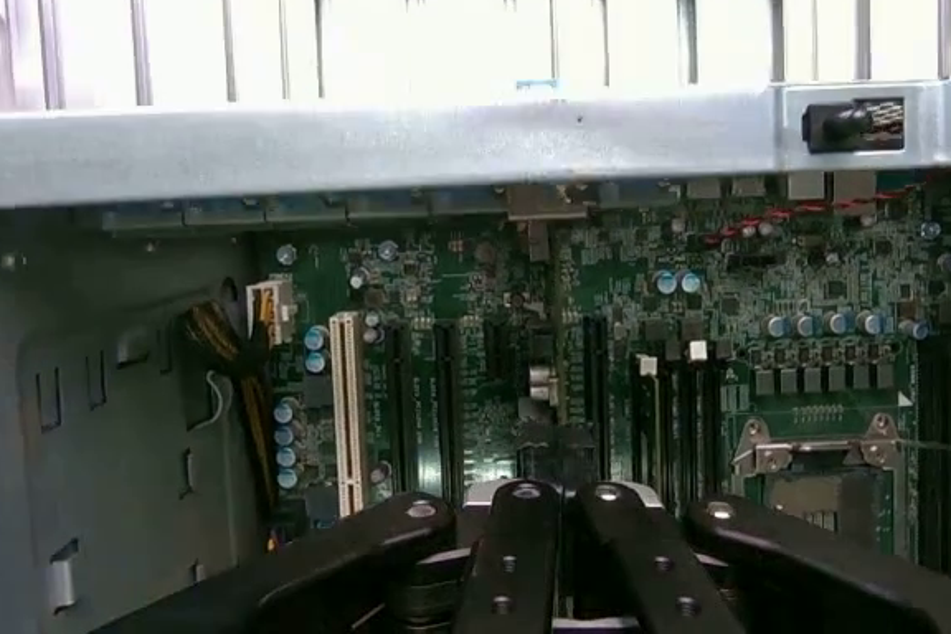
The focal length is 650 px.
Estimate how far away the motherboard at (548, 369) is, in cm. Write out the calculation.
Actual size ≈ 27.5 cm
Edges: (271, 373), (920, 364)
Size in the image = √((920 − 271)² + (373 − 364)²) = 649 px
Depth = focal length × actual size / size in the image = 650 × 27.5 / 649 = 27.5 cm
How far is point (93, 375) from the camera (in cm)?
16.6
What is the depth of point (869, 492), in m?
0.276
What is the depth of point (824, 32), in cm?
28.9
